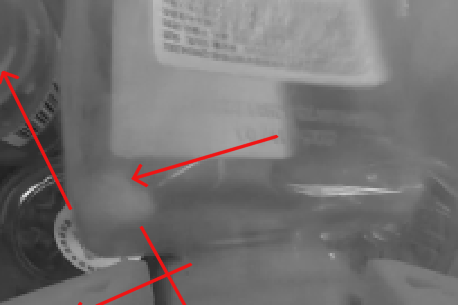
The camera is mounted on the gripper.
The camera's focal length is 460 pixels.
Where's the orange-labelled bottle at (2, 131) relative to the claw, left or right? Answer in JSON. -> {"answer": "left"}
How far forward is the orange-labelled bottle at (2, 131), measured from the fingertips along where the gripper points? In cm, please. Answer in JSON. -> {"answer_cm": 4.6}
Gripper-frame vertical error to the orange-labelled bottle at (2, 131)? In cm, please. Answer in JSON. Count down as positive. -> {"down_cm": -1.0}
